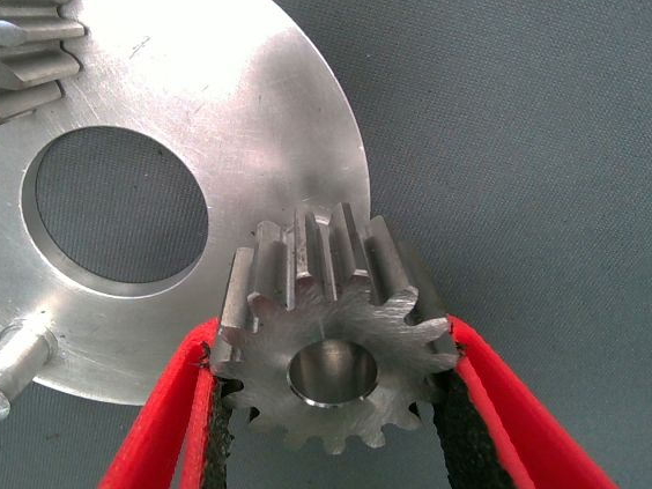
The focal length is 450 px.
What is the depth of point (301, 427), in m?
0.082
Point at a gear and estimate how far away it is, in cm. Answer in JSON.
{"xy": [332, 339], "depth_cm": 7.4}
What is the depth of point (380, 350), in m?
0.074
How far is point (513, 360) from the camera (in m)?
0.147
